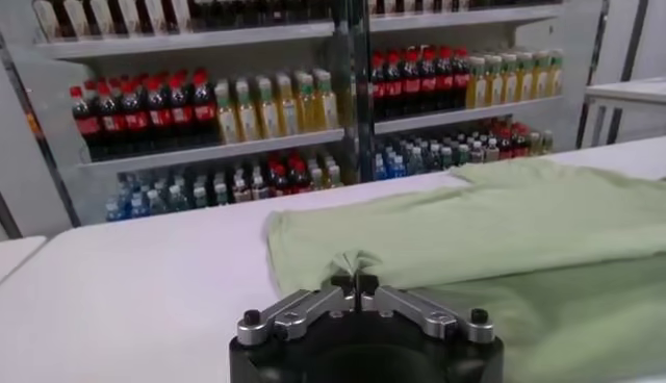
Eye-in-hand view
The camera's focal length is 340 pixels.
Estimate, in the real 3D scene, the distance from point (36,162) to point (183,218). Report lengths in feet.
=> about 5.3 ft
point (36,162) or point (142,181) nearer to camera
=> point (142,181)
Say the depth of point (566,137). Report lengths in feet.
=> about 5.0 ft
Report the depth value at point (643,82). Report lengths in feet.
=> about 4.3 ft
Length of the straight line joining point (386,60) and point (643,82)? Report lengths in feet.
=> about 3.2 ft
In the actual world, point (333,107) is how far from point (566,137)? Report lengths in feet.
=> about 3.6 ft
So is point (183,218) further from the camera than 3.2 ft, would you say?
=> no
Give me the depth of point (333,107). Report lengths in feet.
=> about 4.1 ft
